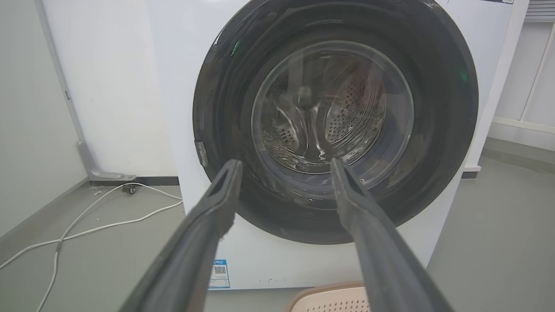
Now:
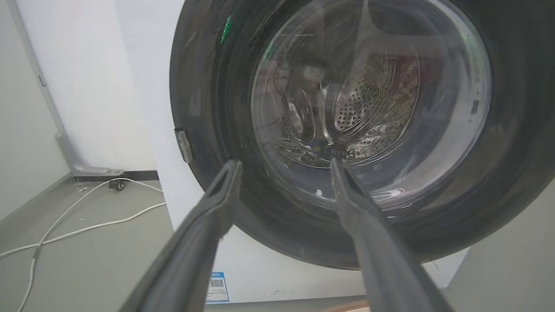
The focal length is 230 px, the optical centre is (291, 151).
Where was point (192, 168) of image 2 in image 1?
[207, 171]
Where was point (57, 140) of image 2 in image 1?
[77, 147]
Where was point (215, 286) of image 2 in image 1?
[218, 272]
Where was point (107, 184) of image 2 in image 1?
[120, 188]
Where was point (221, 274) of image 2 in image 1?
[224, 262]
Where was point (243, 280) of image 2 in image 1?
[242, 268]
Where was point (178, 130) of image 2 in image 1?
[197, 141]
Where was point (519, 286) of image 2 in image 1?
[488, 282]
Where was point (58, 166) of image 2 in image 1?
[78, 171]
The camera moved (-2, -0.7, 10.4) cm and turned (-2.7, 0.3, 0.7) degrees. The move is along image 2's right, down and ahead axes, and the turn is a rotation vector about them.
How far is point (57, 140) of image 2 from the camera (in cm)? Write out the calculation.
Match in image 1: (77, 147)
Lens distortion: too large to triangulate
Estimated depth: about 89.8 cm
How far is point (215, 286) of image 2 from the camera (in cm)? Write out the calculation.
Match in image 1: (218, 272)
Lens distortion: small
Corrected for the turn = (218, 272) rotated by (2.7, -0.3, -0.7) degrees = (220, 260)
Parallax in y = 260 - 286 = -26 px
Pixels from centre = 260 - 151 = 109 px
Depth = (focal length * move down - pixels from centre * move ahead) / parallax = (230 * (-0.7) - 109 * 10.4) / (-26) = (-161 - 1133.6) / (-26) = -1294.6 / (-26) = 49.8 cm
